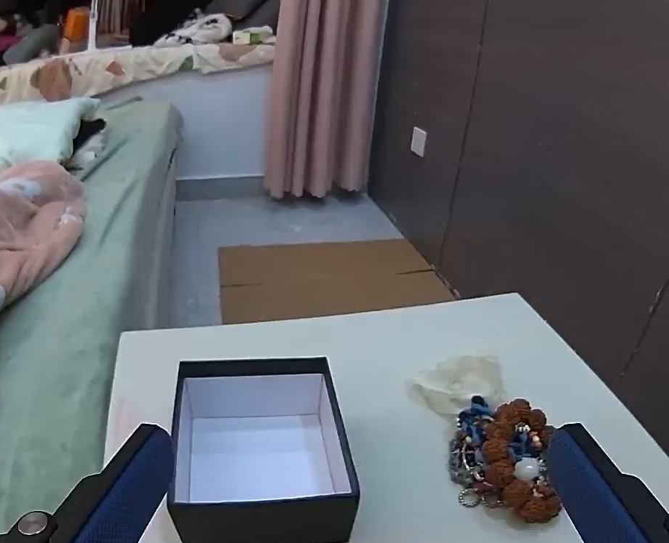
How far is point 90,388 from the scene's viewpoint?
33.0 cm

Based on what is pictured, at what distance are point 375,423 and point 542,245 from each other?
2.566ft

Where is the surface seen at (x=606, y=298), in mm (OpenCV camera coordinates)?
(524, 46, 750)

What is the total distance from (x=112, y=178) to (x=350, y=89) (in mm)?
1123

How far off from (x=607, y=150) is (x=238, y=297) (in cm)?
96.9

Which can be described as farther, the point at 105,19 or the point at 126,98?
the point at 105,19

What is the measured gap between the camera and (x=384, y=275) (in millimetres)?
1318

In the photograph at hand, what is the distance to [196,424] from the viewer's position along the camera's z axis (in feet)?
0.978

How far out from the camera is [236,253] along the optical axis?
1412 millimetres

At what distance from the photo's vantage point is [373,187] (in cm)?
192.3

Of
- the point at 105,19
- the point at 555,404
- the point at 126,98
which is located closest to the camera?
the point at 555,404

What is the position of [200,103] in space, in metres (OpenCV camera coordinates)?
(-0.525, -0.658, 1.612)

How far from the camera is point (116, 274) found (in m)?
0.497

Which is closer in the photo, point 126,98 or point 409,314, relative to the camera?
point 409,314

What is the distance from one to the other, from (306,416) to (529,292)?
844 mm

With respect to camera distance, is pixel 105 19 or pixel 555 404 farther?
pixel 105 19

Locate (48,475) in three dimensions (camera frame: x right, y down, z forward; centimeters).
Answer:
(-20.6, 14.1, 24.7)

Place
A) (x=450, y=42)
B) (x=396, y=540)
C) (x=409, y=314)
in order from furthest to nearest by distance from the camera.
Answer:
(x=450, y=42)
(x=409, y=314)
(x=396, y=540)

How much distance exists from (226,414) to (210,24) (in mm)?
1787

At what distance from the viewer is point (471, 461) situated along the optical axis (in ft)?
0.898

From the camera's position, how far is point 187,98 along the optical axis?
5.205 feet

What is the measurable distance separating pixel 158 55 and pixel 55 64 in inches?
16.66

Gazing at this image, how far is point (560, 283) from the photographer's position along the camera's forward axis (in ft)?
2.917
